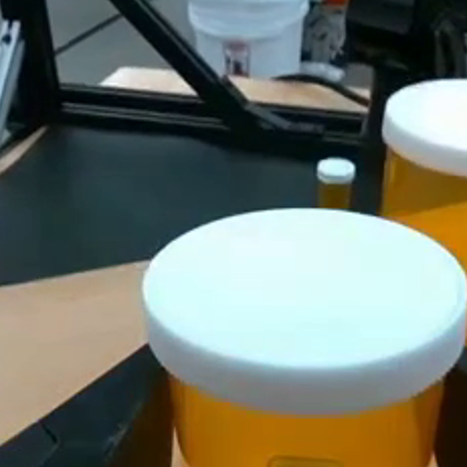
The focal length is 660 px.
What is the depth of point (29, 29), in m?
0.631
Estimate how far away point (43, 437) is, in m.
0.071
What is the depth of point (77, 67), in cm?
318.2
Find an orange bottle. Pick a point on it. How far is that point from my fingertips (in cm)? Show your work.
Where the fingertips would meet: pixel (295, 364), depth ≈ 10.9 cm
Orange bottle: pixel (306, 413), depth ≈ 7.9 cm
Forward = object depth − fingertip depth = 7.9 − 10.9 = -3.0 cm
Right of the fingertips ≈ -0.2 cm
Down from the fingertips ≈ 0.1 cm
Distance = √(forward² + right² + down²) = √((-3.0)² + (-0.2)² + 0.1²) = 3.0 cm
